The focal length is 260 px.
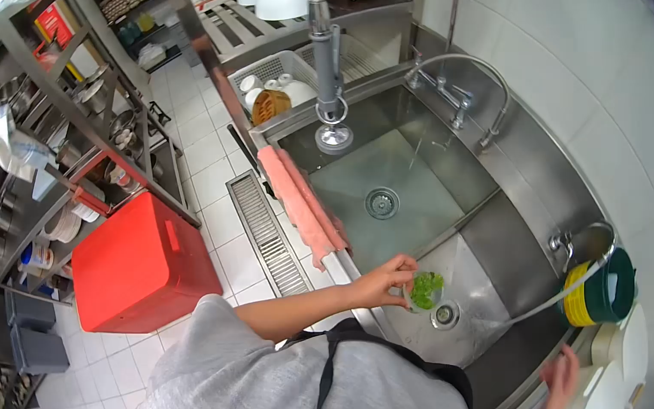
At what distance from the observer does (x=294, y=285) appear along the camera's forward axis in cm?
134.0

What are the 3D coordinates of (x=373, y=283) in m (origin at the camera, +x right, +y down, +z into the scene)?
(0.073, 0.124, 0.398)

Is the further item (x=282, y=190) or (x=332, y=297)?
(x=282, y=190)

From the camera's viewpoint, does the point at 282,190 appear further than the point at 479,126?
No

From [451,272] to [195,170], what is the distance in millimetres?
1686

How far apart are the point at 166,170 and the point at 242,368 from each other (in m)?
1.649

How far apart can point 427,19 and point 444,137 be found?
1.324ft

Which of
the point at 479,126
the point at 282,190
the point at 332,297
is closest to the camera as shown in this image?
the point at 332,297

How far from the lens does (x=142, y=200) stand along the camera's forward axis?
985mm

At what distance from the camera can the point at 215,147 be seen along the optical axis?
5.894 ft

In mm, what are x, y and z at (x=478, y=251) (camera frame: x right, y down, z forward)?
(538, 159, 814)

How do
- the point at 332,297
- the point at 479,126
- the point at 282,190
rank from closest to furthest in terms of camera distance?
1. the point at 332,297
2. the point at 282,190
3. the point at 479,126

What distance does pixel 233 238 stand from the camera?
4.800ft

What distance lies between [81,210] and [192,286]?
31.27 inches

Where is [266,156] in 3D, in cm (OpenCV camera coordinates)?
(-15.4, -12.4, 65.9)

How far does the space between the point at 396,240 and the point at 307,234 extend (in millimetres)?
407

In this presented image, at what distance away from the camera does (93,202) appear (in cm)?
86.2

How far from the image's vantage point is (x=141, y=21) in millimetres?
2017

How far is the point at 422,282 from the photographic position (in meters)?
0.440

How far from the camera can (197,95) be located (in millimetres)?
2220

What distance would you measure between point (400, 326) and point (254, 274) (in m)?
0.866

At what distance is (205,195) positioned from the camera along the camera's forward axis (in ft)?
5.302
